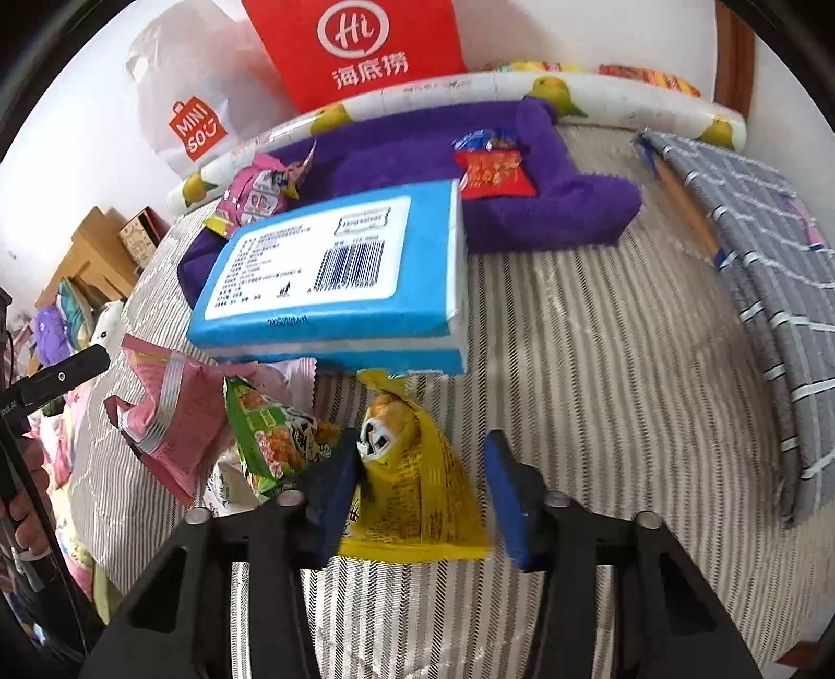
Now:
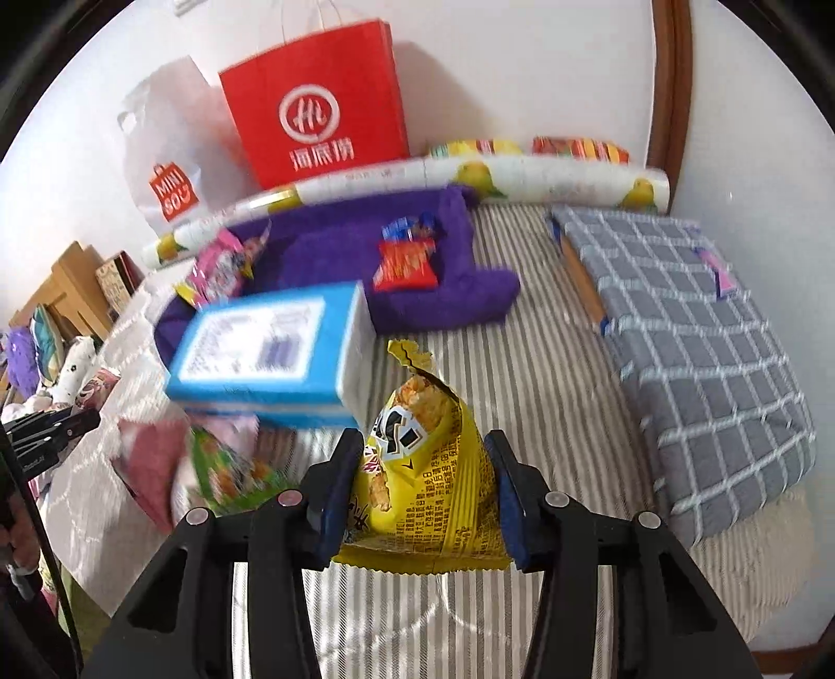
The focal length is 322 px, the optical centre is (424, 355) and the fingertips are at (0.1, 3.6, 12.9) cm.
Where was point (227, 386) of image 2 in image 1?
[273, 318]
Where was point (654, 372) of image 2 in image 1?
[785, 314]
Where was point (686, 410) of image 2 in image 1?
[812, 363]
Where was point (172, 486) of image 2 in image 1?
[203, 460]
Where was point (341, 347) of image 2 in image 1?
[445, 253]
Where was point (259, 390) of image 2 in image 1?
[321, 320]
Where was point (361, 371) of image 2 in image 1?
[463, 292]
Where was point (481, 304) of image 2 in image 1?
[598, 216]
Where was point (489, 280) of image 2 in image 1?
[606, 190]
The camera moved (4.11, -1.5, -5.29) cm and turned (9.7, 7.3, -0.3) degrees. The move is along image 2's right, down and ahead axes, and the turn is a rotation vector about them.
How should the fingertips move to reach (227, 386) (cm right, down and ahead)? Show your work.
Match in image 1: (273, 318)
Lens distortion: too large to triangulate
Depth by eye ~ 17.4 cm
Right of the camera ~ -12.4 cm
Down from the camera ~ 1.9 cm
Offset = (right, down, depth) - fingertips = (-12.4, 1.9, 17.4) - (0.1, 3.6, 12.9) = (-12.5, -1.7, 4.5) cm
Is that point where the fingertips would close? no
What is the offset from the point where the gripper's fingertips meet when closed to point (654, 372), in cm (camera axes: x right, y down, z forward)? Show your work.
Match in image 1: (785, 314)
Lens distortion: too large to triangulate
Depth by eye ~ 16.9 cm
Right of the camera ~ 14.8 cm
Down from the camera ~ 1.1 cm
Offset = (right, down, depth) - fingertips = (14.8, 1.1, 16.9) - (0.1, 3.6, 12.9) = (14.7, -2.5, 4.0) cm
Is that point where the fingertips would close? no
